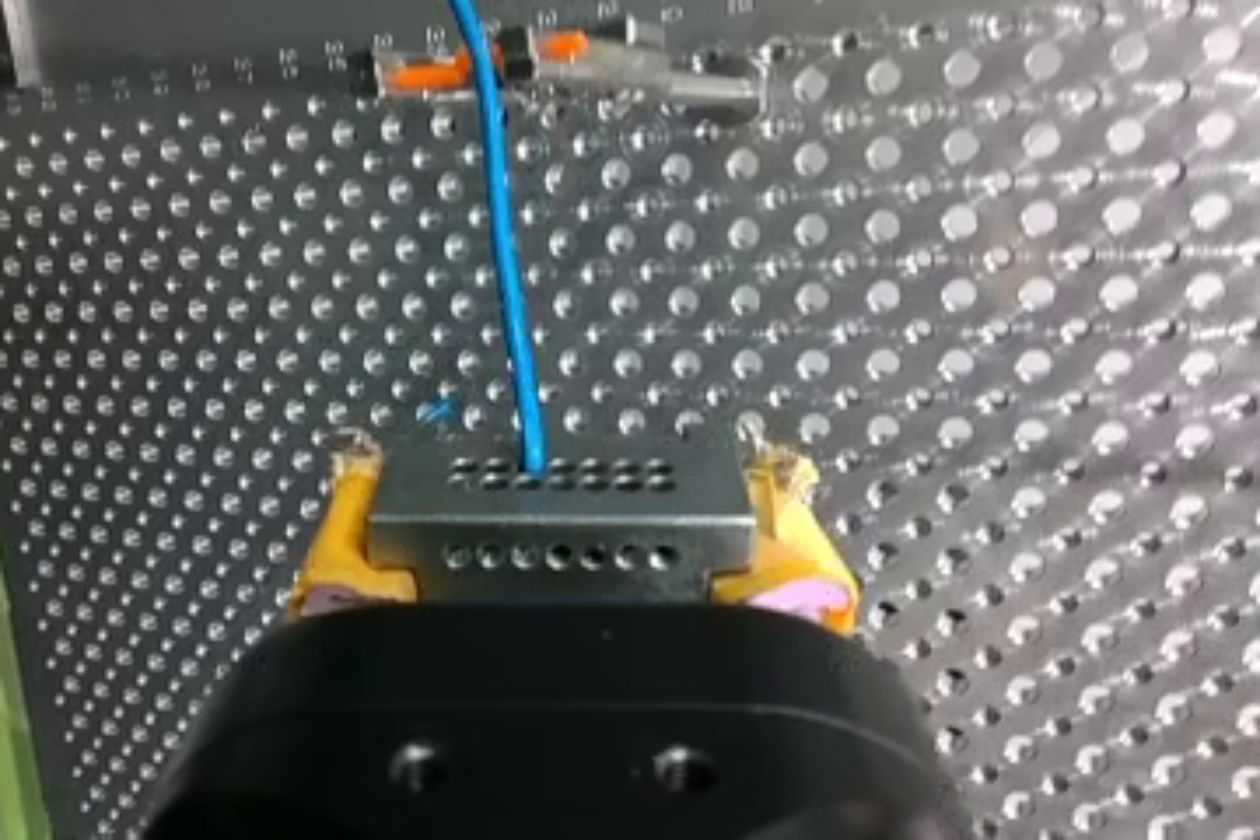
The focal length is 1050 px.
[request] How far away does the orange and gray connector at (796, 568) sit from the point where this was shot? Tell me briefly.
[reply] The orange and gray connector at (796, 568) is at a depth of 11.9 centimeters.
